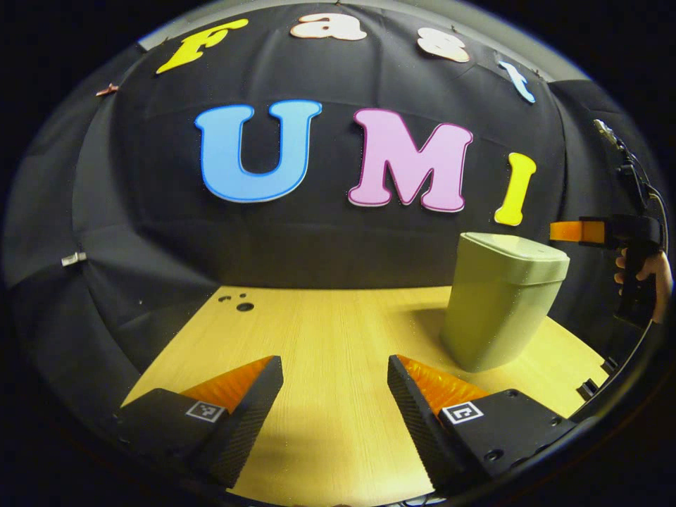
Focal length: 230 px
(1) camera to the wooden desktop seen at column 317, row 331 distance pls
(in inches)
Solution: 20.4 inches
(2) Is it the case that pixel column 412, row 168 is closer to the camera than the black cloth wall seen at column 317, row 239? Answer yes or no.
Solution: yes
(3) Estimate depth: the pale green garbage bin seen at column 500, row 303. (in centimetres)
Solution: 28.1 centimetres
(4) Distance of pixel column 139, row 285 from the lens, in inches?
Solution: 21.1 inches
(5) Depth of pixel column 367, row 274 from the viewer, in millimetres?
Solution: 699 millimetres
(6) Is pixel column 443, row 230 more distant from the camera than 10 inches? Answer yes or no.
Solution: yes
